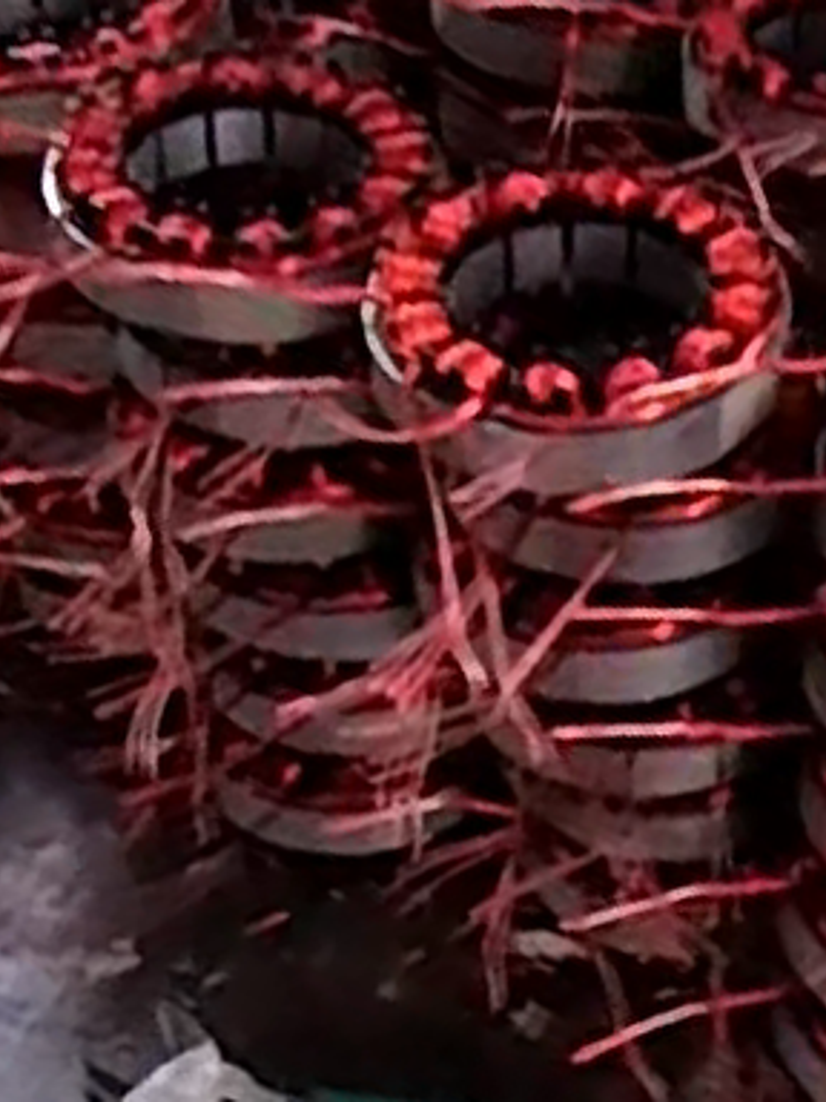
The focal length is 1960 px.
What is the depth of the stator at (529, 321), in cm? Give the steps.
Edges: (361, 316), (789, 316)
Actual span ≈ 9.1 cm
Span in the image = 789 − 361 = 428 px
Distance = focal length × actual span ÷ span in the image = 1960 × 9.1 ÷ 428 = 41.7 cm
